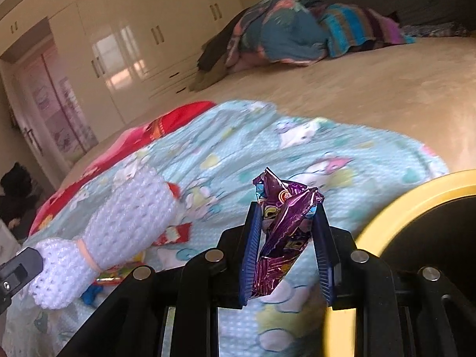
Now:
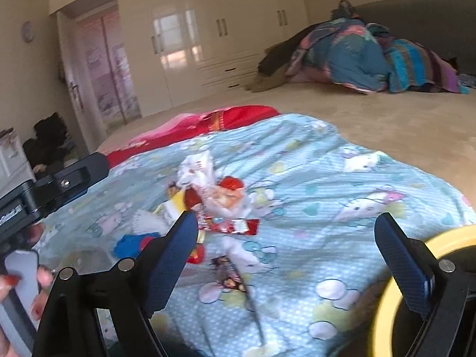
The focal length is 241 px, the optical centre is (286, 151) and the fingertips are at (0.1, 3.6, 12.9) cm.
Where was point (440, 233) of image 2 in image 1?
[402, 195]
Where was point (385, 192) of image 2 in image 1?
[327, 161]
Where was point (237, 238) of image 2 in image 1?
[171, 249]
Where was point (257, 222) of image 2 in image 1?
[189, 225]
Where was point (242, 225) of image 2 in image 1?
[173, 233]
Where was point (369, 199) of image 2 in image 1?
[308, 173]
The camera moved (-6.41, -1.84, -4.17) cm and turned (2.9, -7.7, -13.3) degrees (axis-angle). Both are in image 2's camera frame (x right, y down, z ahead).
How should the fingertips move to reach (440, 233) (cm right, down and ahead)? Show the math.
Same point in image 1: (402, 195)
Lens distortion: too large to triangulate
Estimated depth: about 27.1 cm
Right of the camera: about 21.4 cm
Down from the camera: about 11.5 cm
Offset = (right, down, depth) - fingertips = (21.4, 11.5, 27.1) - (0.1, 3.6, 12.9) = (21.3, 7.9, 14.2) cm
Between the fingers? no
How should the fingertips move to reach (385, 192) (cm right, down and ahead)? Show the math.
Same point in image 1: (327, 161)
Lens distortion: too large to triangulate
Estimated depth: about 34.3 cm
Right of the camera: about 15.2 cm
Down from the camera: about 6.4 cm
Offset = (right, down, depth) - fingertips = (15.2, 6.4, 34.3) - (0.1, 3.6, 12.9) = (15.1, 2.8, 21.4) cm
Between the fingers? no
